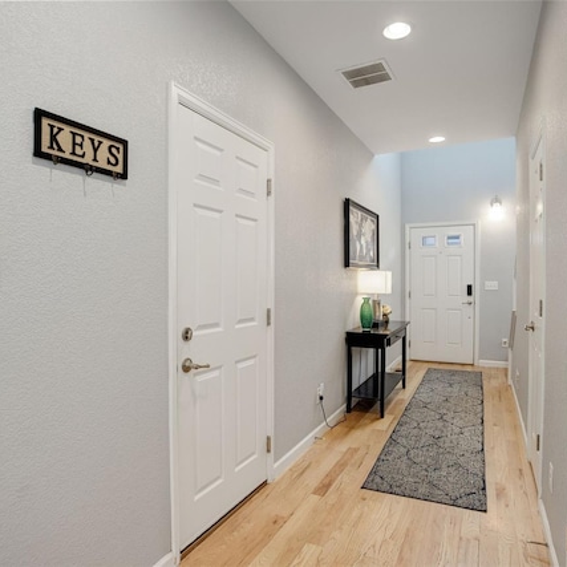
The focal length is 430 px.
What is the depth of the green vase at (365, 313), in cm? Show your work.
Endpoints: (366, 296), (366, 329)
True size ≈ 31.1 cm
Size in the image = 329 − 296 = 33 px
Distance = focal length × true size ÷ size in the image = 430 × 31.1 ÷ 33 = 405.2 cm
